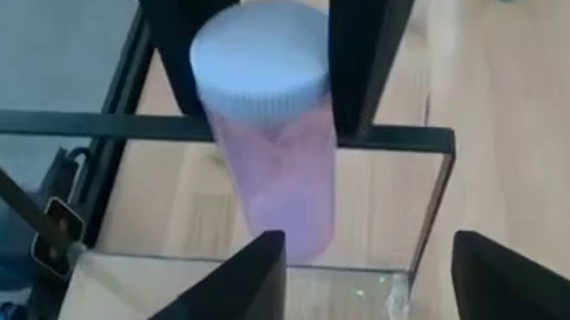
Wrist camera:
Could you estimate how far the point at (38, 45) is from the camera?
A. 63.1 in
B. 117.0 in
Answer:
A
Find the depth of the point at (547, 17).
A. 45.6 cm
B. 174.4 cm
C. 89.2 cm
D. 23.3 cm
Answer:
A
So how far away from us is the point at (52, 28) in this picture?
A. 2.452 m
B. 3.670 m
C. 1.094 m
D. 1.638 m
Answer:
D
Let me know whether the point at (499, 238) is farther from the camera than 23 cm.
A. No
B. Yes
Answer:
B
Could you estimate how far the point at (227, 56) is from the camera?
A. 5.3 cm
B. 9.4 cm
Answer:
B
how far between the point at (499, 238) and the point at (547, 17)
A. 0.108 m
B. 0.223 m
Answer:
B
